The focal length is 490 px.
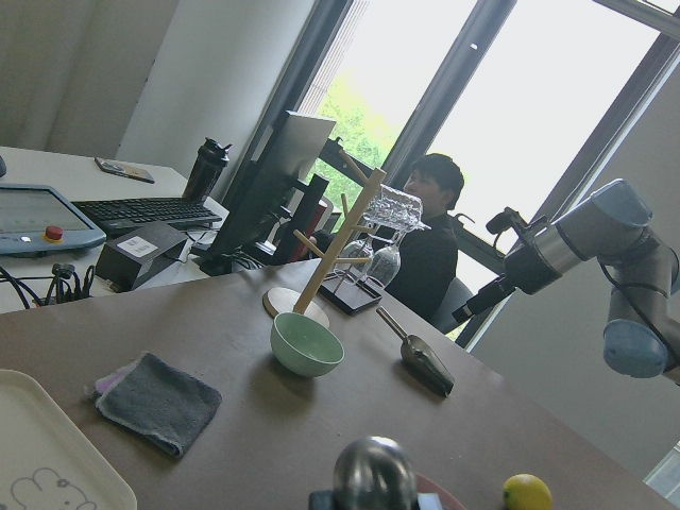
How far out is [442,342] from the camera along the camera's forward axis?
1324 millimetres

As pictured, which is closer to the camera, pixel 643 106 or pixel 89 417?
pixel 89 417

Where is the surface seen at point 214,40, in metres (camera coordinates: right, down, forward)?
(-0.589, -1.011, 2.301)

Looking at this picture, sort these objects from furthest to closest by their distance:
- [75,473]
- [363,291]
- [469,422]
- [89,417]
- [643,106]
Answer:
[643,106]
[363,291]
[469,422]
[89,417]
[75,473]

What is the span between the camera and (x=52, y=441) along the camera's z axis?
19.33 inches

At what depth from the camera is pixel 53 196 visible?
104.5 centimetres

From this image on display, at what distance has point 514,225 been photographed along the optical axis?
82.8cm

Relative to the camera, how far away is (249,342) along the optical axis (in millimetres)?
835

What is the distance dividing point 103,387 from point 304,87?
2.73 metres

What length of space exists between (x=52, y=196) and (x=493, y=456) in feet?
3.42

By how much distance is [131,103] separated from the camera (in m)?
2.21

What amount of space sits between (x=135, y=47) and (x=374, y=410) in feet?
6.54

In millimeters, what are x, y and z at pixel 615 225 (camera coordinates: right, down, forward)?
(421, -49, 756)

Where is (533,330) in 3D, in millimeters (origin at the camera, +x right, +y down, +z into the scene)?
(917, 347, 2344)

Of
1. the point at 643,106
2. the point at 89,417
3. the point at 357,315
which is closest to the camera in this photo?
the point at 89,417

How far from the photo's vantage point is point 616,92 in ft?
7.89

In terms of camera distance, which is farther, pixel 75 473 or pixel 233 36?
pixel 233 36

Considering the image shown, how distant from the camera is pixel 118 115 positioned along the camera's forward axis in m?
2.25

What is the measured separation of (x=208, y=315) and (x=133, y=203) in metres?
0.55

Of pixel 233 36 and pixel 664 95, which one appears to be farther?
pixel 233 36

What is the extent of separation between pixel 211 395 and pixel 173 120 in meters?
2.04

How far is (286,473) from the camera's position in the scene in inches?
24.72

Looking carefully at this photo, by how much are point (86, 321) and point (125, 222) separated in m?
0.51
